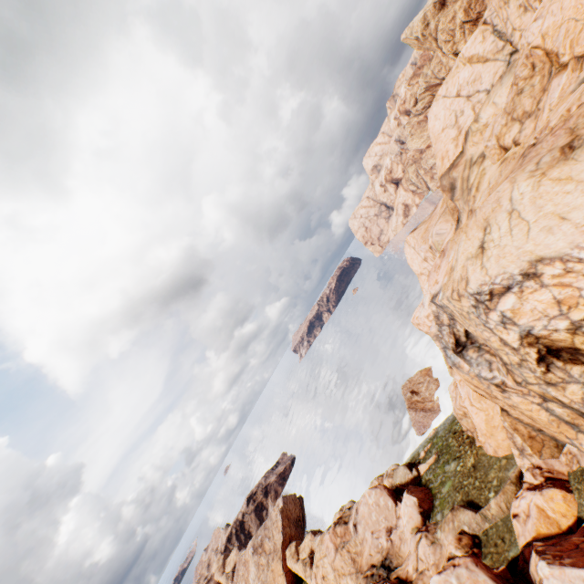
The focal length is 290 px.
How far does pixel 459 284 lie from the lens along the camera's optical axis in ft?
51.9

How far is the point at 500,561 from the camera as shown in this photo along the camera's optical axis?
2191 cm

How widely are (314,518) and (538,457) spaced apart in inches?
2506

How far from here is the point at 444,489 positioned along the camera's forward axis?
34.1 meters

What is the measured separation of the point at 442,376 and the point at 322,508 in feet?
142

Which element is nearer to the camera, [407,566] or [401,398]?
[407,566]

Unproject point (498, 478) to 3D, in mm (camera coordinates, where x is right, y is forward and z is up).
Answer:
(19531, 27594, -17634)

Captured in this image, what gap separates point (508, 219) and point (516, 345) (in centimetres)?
598

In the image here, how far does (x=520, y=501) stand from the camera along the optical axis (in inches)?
874

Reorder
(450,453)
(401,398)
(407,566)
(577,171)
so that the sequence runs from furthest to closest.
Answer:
(401,398)
(450,453)
(407,566)
(577,171)

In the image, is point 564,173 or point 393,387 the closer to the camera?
point 564,173

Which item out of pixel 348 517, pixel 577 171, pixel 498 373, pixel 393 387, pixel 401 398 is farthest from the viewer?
pixel 393 387

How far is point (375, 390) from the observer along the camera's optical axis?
7775 cm

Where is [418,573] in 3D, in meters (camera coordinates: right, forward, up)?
(12.37, 28.58, -27.55)

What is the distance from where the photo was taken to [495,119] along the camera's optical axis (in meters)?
21.8

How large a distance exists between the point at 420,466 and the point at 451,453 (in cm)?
655

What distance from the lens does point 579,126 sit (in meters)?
12.8

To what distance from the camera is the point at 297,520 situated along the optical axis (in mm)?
71562

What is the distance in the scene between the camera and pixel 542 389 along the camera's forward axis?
14164 millimetres

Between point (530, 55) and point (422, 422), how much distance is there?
5021 cm

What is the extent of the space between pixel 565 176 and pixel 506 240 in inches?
119

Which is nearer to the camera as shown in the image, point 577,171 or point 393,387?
point 577,171

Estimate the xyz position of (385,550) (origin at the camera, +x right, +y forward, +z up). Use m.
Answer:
(10.96, 34.22, -30.32)
